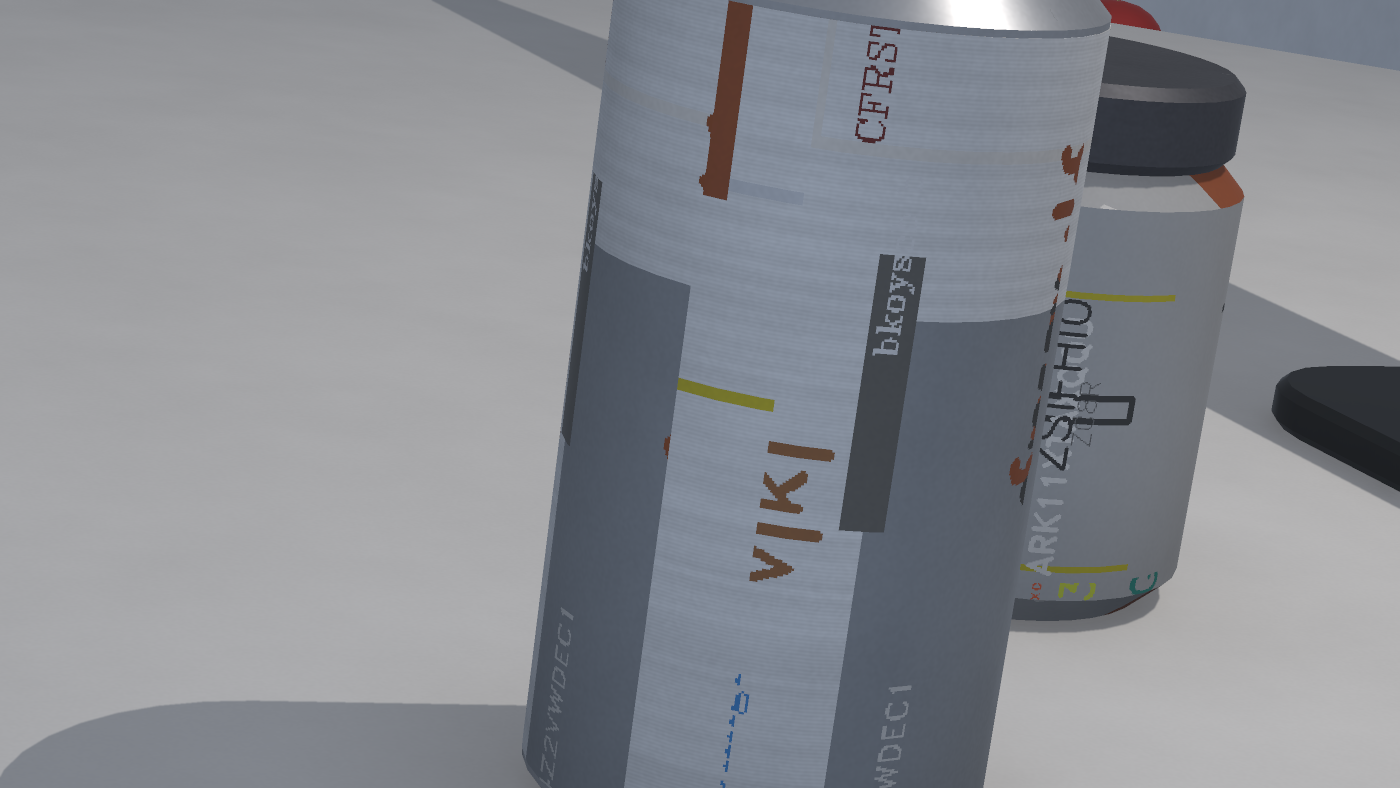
Who's closer to the camera, the point at (247, 320) or the point at (903, 763)? the point at (903, 763)
What's the range from the camera to the point at (734, 340) (cm)? Round it. 38 cm
How far from the camera would you say the point at (727, 129) is (cm)? Round it. 38 cm
Distance of the point at (960, 87) relative to the point at (1088, 196) (cm)? Round it. 13 cm
camera to the point at (1088, 196) distance pls
Use cm. Round it. 50 cm
Tell me the distance from the viewpoint to the point at (829, 657). Use cm. Round it. 39 cm
Say whether the point at (960, 87) is located less than 80 cm from the camera that shot this. (yes/no) yes
